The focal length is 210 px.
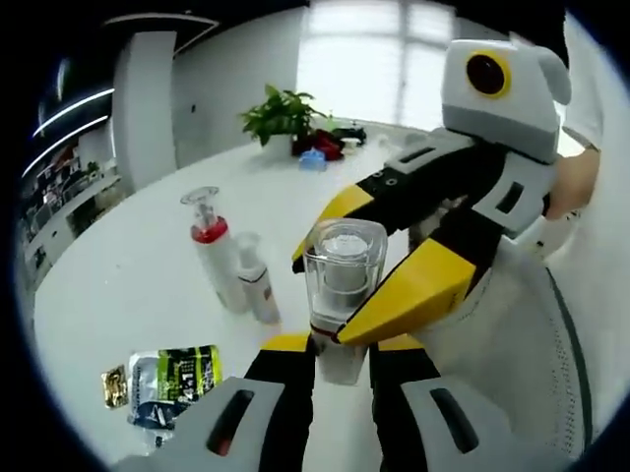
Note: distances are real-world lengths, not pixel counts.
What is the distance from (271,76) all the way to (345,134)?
1.47m

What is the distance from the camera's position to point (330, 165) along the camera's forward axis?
85.7 centimetres

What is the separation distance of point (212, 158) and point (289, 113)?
59.6 centimetres

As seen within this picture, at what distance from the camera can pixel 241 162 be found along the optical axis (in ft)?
2.98

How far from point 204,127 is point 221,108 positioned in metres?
0.42

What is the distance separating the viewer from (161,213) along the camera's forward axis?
47.3 cm

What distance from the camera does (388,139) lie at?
1.54 m

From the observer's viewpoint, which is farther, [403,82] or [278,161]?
[403,82]

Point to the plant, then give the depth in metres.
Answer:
(281, 110), 0.804 metres

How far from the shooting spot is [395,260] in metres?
0.36

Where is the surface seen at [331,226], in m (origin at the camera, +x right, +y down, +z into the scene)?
(-0.002, -0.006, 0.078)

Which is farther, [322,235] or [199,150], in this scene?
[199,150]

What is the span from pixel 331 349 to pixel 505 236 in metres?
0.09

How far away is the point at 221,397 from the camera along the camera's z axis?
0.05 meters

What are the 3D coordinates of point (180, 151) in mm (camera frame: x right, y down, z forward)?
(-2471, -1449, 2411)

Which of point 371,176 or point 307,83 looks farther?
point 307,83

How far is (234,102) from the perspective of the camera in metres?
1.97

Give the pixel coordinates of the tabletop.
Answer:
(128, 295)

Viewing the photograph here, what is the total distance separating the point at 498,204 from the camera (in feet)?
0.22
